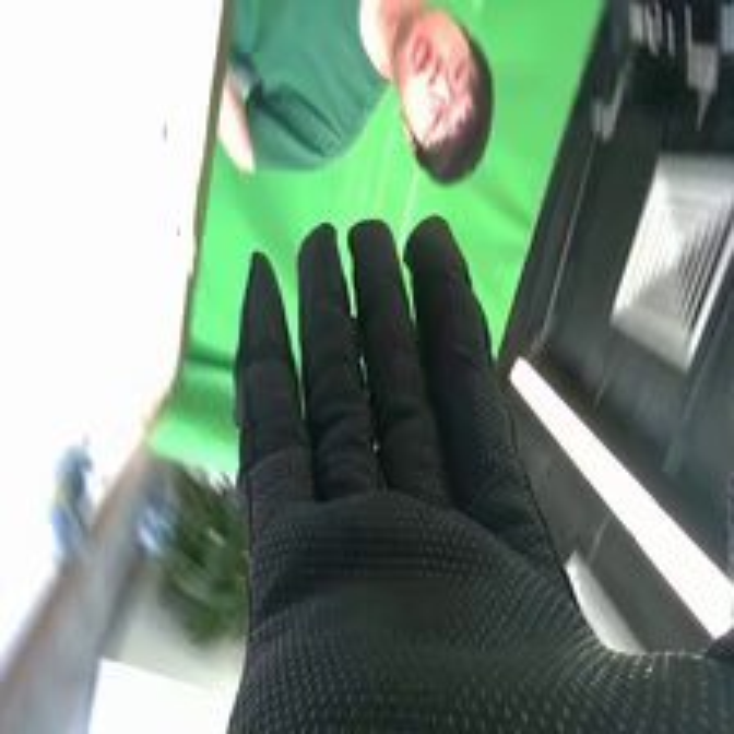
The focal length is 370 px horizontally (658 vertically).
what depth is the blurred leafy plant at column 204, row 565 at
1.895 m
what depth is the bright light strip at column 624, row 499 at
1.753 m
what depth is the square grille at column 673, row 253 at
1.816 m
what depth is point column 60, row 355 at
0.210 m
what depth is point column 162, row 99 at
0.288 m
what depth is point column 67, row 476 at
0.233 m
